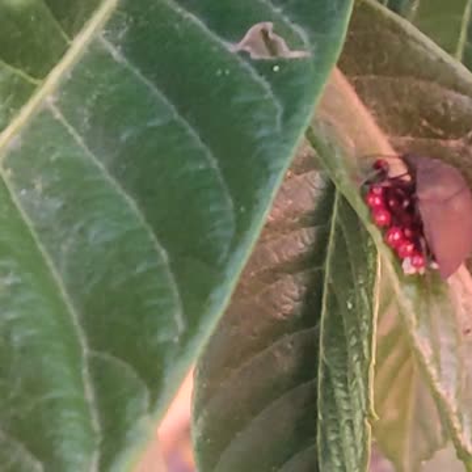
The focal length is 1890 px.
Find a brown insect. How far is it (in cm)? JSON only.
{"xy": [425, 214], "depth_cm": 20.0}
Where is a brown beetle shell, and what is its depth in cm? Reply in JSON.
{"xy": [445, 211], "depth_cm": 19.1}
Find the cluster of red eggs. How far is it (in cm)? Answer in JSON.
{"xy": [397, 216], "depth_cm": 19.5}
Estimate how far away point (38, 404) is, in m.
0.163
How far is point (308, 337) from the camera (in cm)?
23.2
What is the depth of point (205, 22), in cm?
17.6
